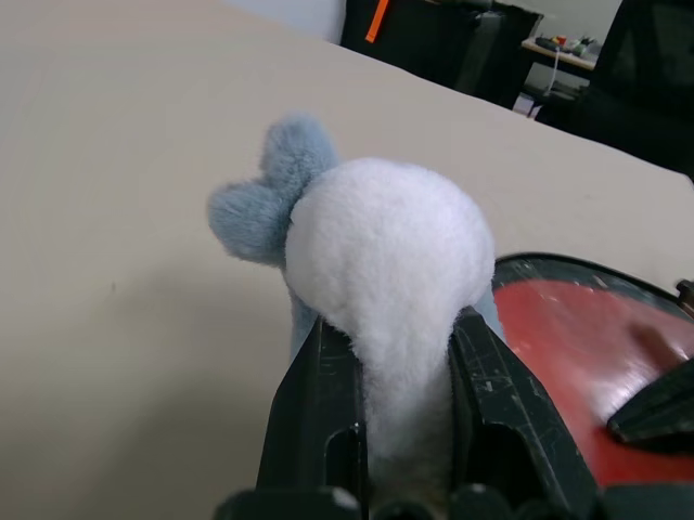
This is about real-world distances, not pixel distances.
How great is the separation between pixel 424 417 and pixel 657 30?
3.899ft

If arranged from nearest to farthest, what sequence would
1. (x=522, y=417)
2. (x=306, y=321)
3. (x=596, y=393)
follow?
(x=522, y=417), (x=306, y=321), (x=596, y=393)

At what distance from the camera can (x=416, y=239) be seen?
71 mm

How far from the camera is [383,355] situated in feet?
0.222

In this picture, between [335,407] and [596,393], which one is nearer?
[335,407]

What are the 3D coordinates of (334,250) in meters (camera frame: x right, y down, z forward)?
(-0.002, -0.002, 0.073)

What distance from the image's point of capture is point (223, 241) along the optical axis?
10.2cm

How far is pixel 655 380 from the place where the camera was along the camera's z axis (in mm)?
161

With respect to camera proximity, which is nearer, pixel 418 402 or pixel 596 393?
pixel 418 402

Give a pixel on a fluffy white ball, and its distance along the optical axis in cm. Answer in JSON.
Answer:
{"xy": [389, 260], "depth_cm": 7.0}

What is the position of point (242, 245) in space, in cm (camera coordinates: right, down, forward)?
(-2.4, -0.4, 10.0)

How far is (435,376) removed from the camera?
0.224 ft

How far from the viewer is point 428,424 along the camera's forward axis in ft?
0.226

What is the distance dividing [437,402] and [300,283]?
0.031 metres

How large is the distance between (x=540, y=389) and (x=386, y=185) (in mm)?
43

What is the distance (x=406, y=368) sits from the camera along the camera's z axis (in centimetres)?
6.8

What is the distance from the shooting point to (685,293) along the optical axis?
0.245m

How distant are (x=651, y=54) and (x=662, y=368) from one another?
102.4 cm
